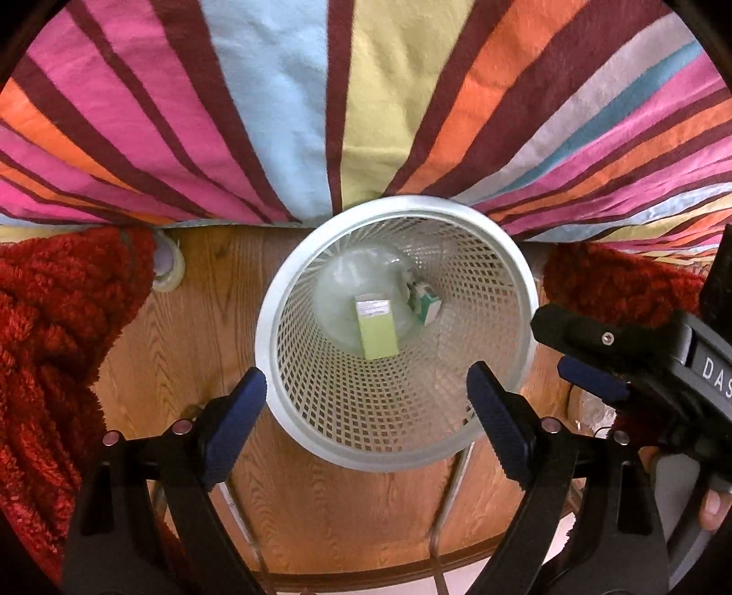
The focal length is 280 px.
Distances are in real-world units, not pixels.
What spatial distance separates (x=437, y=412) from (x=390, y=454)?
0.08 meters

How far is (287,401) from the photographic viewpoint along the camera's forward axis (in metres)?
0.21

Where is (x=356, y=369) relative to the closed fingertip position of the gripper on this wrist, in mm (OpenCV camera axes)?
(-12, 63, 249)

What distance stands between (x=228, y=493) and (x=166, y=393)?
0.763 ft

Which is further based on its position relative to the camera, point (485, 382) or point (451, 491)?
point (451, 491)

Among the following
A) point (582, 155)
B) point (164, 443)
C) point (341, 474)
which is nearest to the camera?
point (164, 443)

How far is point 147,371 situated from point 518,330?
56.5cm

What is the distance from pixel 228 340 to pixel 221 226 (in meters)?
0.18

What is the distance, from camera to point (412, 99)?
7.6 cm

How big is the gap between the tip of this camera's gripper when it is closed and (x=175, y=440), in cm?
8.9

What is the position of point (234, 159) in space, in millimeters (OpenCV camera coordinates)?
(-56, -60, 101)

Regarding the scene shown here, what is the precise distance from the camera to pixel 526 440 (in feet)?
0.21

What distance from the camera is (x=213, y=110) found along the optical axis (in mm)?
68

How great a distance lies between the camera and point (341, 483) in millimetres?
477

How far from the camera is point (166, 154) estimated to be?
86 millimetres

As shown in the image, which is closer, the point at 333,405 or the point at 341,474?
the point at 333,405

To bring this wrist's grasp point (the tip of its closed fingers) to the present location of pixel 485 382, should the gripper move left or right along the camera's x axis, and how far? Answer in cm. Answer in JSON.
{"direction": "right", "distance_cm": 4.5}

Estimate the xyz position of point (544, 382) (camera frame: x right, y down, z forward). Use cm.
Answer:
(41.5, 19.4, 53.8)

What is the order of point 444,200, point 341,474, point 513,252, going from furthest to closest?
point 341,474 > point 513,252 > point 444,200

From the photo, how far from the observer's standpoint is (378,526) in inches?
20.28

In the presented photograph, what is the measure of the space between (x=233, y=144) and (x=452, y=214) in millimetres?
156

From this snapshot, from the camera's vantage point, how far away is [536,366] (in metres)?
0.52

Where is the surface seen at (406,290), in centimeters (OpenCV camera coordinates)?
(6.2, -1.2, 42.2)

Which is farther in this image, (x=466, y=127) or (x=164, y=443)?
(x=466, y=127)

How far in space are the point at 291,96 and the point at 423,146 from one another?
0.06 m

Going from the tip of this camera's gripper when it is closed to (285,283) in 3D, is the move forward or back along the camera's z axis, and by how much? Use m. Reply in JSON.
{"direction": "forward", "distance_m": 0.054}

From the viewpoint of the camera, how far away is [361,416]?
0.952ft
